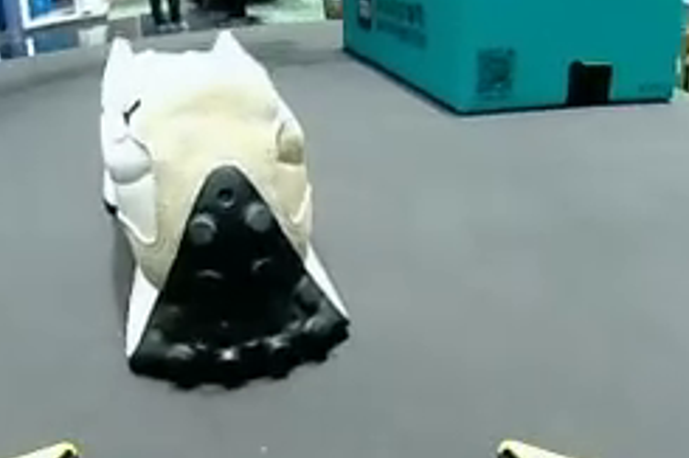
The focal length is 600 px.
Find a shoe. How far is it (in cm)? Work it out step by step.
Pixel: (234, 304)
Opposite edges: (195, 52), (244, 380)
Span in pixels = sqrt((244 - 195)**2 + (380 - 52)**2) = 332 px
True span ~ 12.7 cm
Distance from the camera = focal length * true span / span in pixels = 600 * 12.7 / 332 = 23.0 cm
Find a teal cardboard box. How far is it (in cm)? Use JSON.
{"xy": [490, 32], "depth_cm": 49.2}
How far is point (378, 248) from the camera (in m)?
0.318
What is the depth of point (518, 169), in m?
0.410
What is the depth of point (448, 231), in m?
0.332
